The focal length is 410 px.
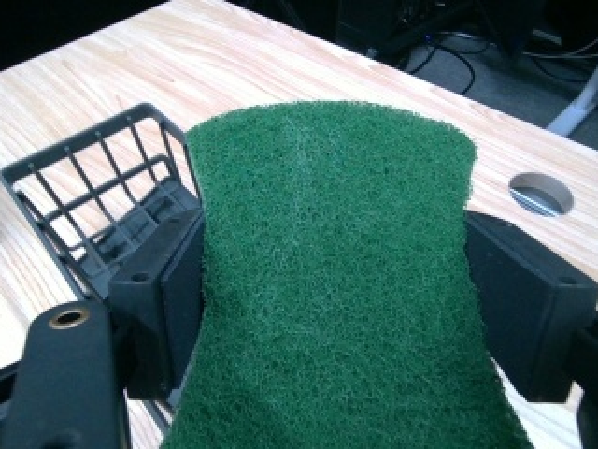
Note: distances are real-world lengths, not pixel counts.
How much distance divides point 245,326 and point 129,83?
17.61 inches

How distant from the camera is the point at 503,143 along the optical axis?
1.222 ft

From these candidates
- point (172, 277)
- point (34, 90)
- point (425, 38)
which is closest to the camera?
point (172, 277)

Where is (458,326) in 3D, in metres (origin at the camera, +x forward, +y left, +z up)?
(0.082, -0.032, -0.021)

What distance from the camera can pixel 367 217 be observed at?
8.4 cm

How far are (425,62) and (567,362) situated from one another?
1751 millimetres

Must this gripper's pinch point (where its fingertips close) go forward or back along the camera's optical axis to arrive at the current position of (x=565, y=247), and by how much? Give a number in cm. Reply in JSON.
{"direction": "forward", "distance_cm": 18.5}

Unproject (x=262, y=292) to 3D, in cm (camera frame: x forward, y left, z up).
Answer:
(8.3, 0.7, -1.4)

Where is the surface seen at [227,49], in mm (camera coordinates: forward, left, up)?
(494, 88, 213)

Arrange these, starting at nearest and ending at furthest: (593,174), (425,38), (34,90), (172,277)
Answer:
(172,277)
(593,174)
(34,90)
(425,38)

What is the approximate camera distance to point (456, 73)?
157.4cm

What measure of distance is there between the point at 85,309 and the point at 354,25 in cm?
165.6

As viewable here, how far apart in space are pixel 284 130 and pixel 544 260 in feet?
0.185

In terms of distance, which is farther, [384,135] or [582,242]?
[582,242]

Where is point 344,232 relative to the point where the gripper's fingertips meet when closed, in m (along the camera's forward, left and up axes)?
(-0.029, 0.000, 0.005)

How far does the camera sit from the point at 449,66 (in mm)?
1606

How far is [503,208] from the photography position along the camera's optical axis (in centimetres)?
32.2

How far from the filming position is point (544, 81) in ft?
5.031

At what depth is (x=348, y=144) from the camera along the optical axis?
8.7 cm

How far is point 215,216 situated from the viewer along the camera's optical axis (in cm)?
8.7

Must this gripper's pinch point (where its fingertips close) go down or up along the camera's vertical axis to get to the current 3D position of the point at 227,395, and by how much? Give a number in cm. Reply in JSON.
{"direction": "down", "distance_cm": 2.7}

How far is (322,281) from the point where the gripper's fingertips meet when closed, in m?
0.031

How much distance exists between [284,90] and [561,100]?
1432 mm

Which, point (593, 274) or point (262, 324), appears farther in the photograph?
point (593, 274)

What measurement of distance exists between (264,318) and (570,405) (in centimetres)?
23.4

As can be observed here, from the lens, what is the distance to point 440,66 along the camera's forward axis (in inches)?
63.29

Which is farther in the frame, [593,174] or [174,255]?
[593,174]
